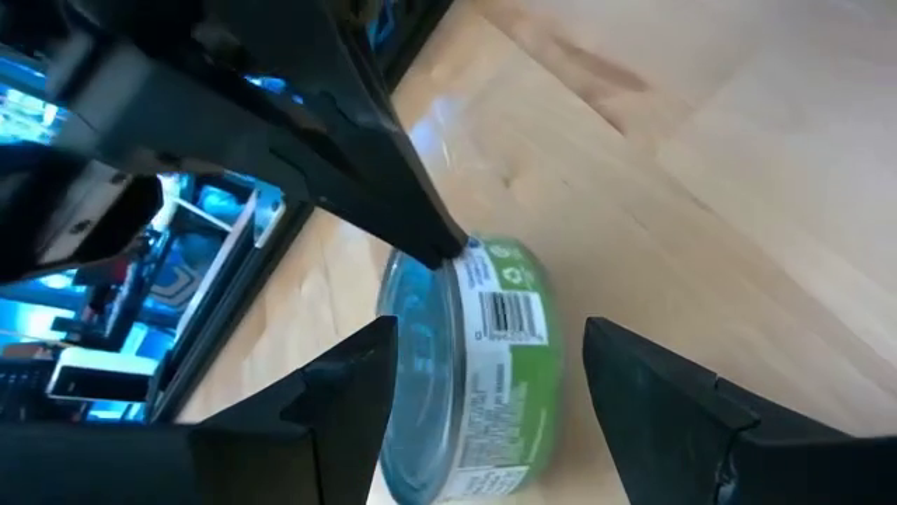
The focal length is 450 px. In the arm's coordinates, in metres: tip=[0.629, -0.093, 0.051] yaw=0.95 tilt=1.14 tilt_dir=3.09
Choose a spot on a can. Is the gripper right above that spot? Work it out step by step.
Can: pixel (477, 379)
Where the gripper would land: (497, 337)
Error right in the picture: about -0.004 m
Error up in the picture: about -0.009 m
Picture right, in the arm's axes = (cos(yaw), sin(yaw)) = (cos(0.95), sin(0.95)) = (0.582, 0.813)
Picture up, in the arm's axes = (-sin(yaw), cos(yaw)) = (-0.813, 0.582)
Move = error right * picture right + error up * picture up = -0.004 * (0.582, 0.813) + (-0.009) * (-0.813, 0.582) = (0.005, -0.008) m
Target = tip + move = (0.629, -0.093) + (0.005, -0.008) = (0.634, -0.101) m
Length of the move = sqrt(0.005^2 + (-0.008)^2) = 0.009 m
Lined up (within 0.02 m)? 0.009 < 0.02, so yes
